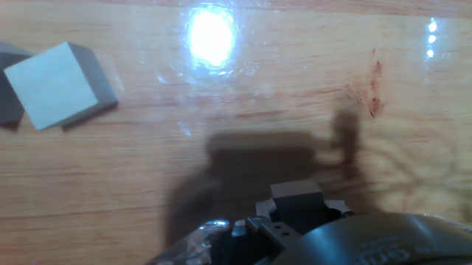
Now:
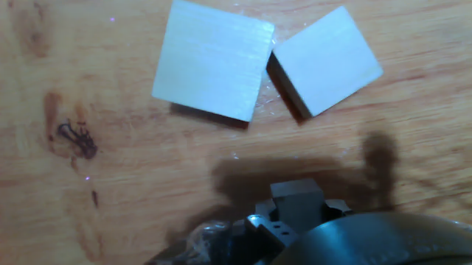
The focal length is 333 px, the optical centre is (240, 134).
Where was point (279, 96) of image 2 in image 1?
hidden
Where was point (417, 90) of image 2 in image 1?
[168, 115]
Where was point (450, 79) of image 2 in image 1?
[196, 110]
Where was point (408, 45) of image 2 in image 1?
[164, 76]
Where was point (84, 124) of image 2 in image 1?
out of view
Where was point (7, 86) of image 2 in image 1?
out of view
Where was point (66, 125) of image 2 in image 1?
out of view
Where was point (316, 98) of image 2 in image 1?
[40, 116]
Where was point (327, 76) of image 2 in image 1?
[51, 98]
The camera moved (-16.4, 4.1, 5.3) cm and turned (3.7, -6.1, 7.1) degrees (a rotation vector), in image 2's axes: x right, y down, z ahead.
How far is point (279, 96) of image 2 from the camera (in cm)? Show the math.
Match in image 1: hidden, so can't triangulate
Estimated depth ≈ 25.2 cm
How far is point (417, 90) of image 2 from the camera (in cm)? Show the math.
Match in image 1: (168, 115)
Lens distortion: small
Corrected for the turn = (168, 115) rotated by (-3.7, 6.1, -7.1) degrees = (204, 143)
Disparity in x = 204 - 417 = -213 px
Pixels from centre = 204 - 240 = -36 px
Depth = (focal length · move right - pixels from centre · move ahead) / disparity = (333 · (-16.4) - (-36) · 5.3) / (-213) = (-5461.2 - (-190.8)) / (-213) = -5270.4 / (-213) = 24.7 cm
